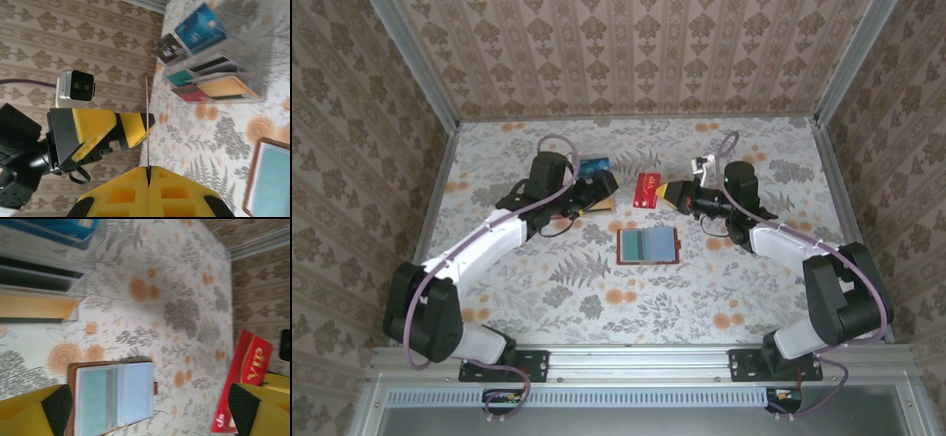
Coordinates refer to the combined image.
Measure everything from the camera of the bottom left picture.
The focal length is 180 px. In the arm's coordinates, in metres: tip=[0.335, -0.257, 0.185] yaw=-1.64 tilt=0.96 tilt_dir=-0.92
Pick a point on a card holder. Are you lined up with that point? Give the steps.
Card holder: pixel (114, 395)
Spot straight below the gripper: (46, 368)
Offset right in the image ≈ 0.092 m
Offset up in the image ≈ -0.048 m
Image right, in the arm's axes = (cos(yaw), sin(yaw)) = (cos(-1.64), sin(-1.64)) = (-0.069, -0.998)
Image up, in the arm's axes = (-sin(yaw), cos(yaw)) = (0.998, -0.069)
Move = offset right × image right + offset up × image up = 0.092 × (-0.069, -0.998) + (-0.048) × (0.998, -0.069) = (-0.054, -0.089) m
Target = tip + move = (0.335, -0.257) + (-0.054, -0.089) = (0.281, -0.346) m
Distance to move = √((-0.054)² + (-0.089)²) = 0.104 m
Lined up (within 0.02 m)? 0.104 ≥ 0.02, so no
